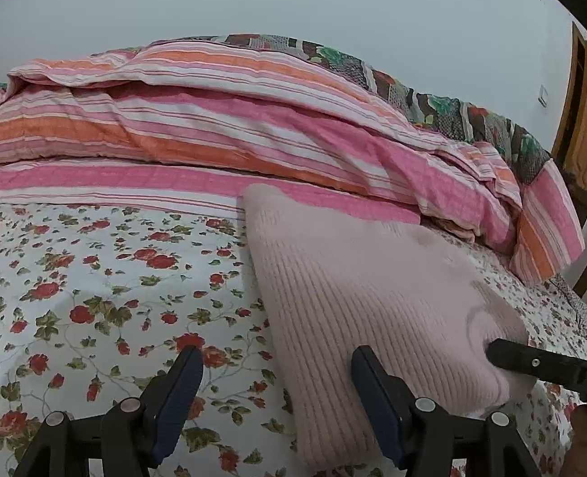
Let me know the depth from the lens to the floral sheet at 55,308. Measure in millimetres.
Approximately 133 mm.

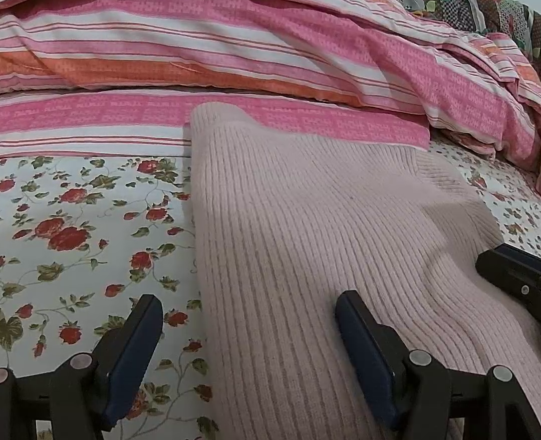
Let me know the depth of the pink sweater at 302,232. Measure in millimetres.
Approximately 150 mm.

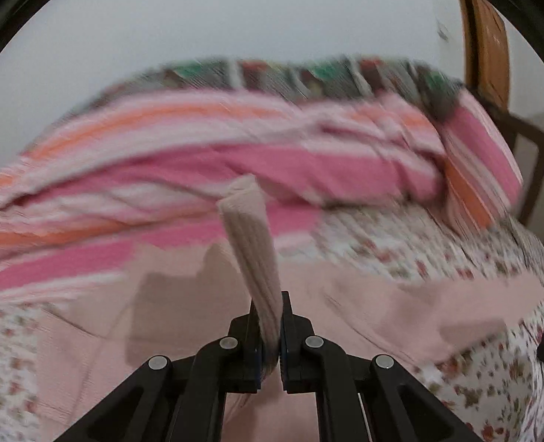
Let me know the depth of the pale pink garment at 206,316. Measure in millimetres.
Approximately 212 mm.

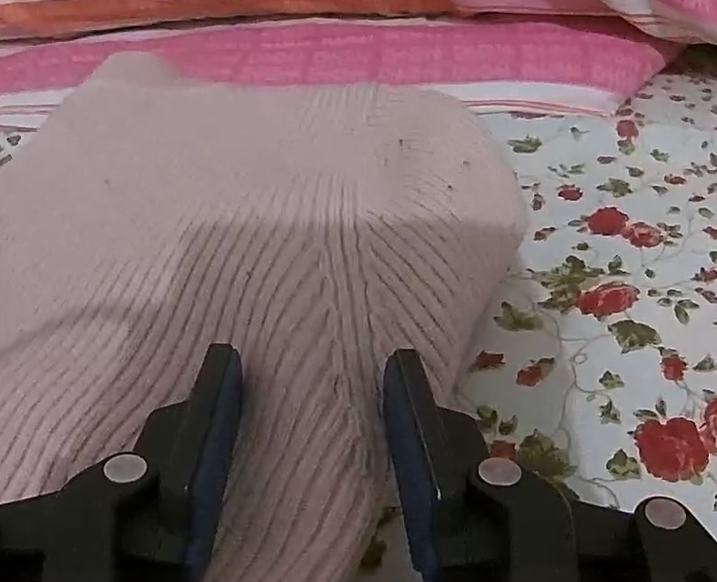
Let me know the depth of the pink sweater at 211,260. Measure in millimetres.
Approximately 156 mm.

